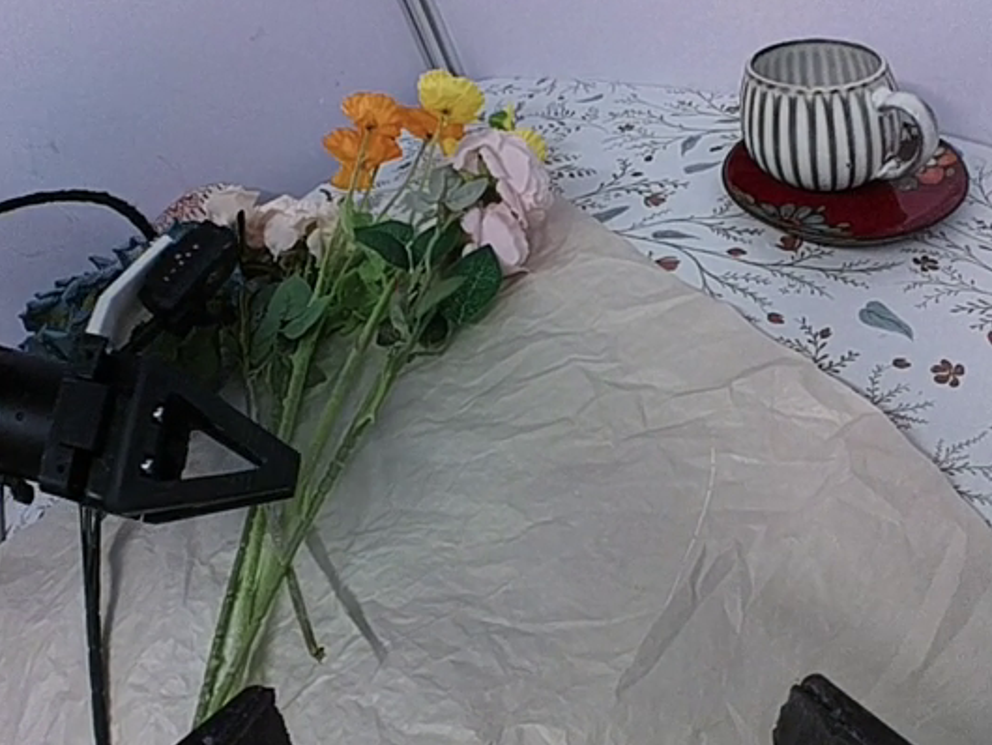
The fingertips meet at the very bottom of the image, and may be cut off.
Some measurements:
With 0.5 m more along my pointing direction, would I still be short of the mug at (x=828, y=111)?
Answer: No
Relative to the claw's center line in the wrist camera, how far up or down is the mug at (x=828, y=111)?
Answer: 0.101 m up
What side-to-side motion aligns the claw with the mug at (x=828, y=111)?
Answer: 0.162 m right
